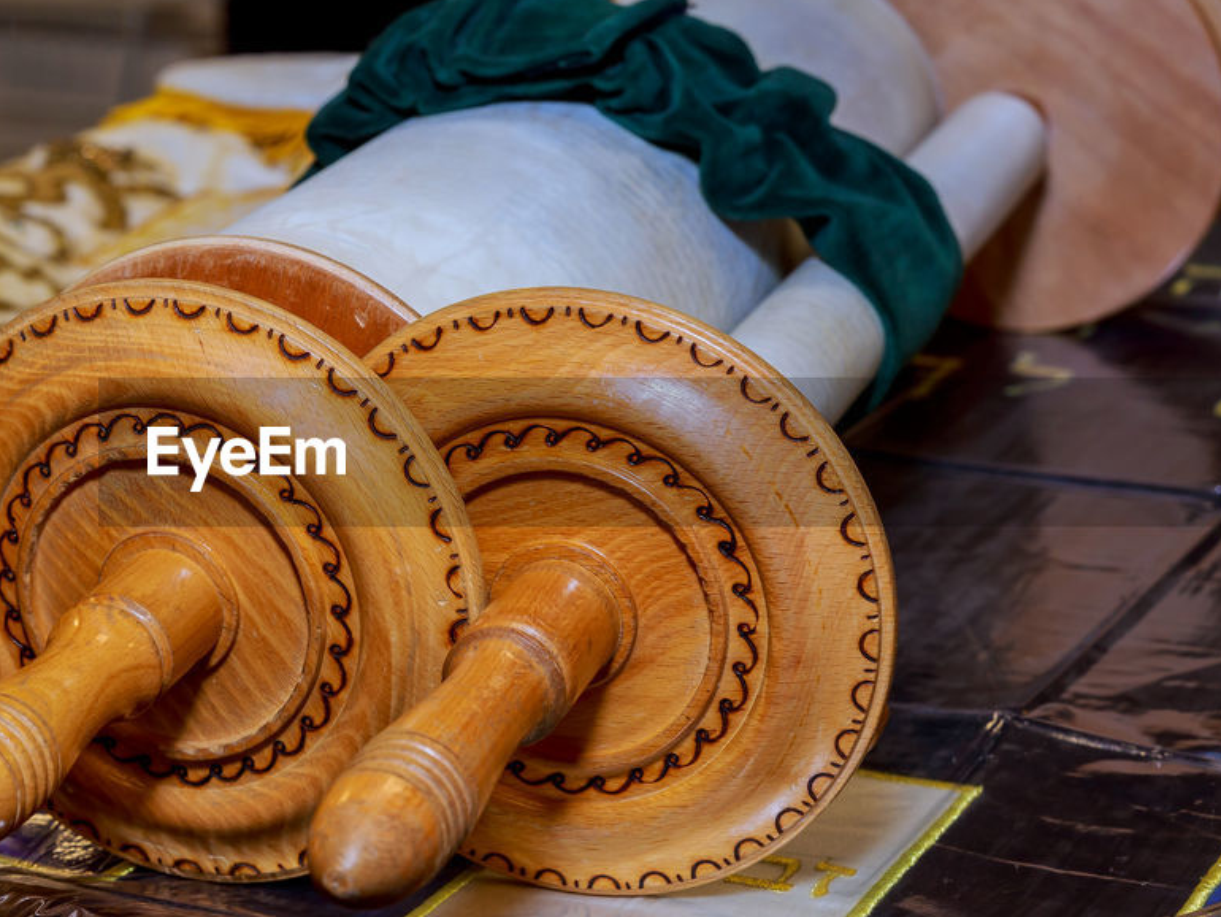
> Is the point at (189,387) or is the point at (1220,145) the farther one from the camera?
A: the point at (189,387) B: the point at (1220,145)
B
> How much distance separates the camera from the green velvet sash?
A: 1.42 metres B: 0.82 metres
A
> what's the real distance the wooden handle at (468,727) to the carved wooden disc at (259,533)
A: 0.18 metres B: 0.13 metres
B
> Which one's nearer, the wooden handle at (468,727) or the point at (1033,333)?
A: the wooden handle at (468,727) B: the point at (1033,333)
A
